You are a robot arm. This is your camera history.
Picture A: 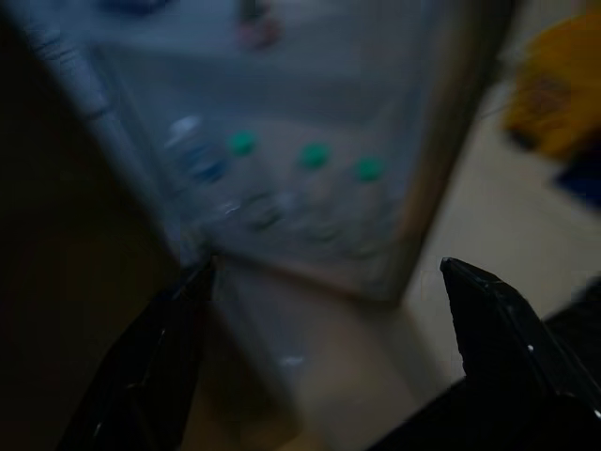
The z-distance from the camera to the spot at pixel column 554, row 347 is 0.072 m.
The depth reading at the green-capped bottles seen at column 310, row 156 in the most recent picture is 0.420 m.
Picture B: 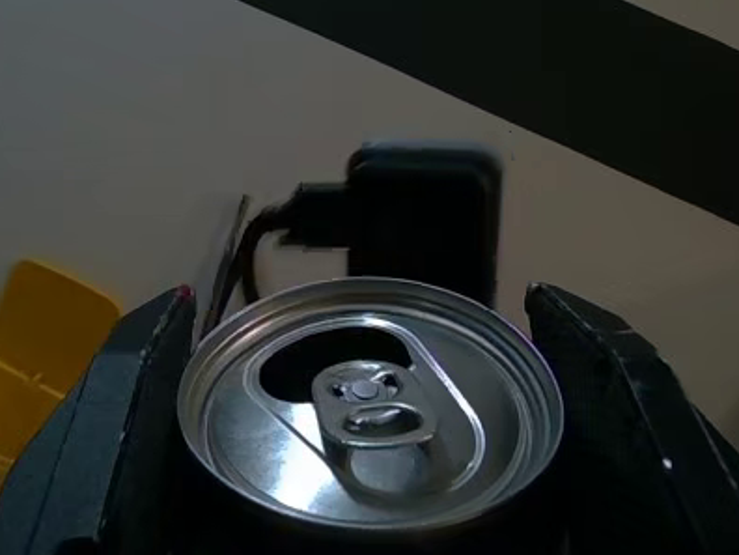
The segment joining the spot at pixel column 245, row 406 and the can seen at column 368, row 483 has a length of 0.019 m.
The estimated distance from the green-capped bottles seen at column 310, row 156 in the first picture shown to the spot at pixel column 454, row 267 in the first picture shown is 0.331 m.
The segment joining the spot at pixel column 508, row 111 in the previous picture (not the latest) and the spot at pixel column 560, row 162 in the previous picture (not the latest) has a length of 0.183 m.
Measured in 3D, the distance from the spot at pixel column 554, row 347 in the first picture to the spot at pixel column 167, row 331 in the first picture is 0.077 m.
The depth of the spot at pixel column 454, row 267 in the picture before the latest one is 0.104 m.
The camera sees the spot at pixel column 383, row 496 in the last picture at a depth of 0.079 m.
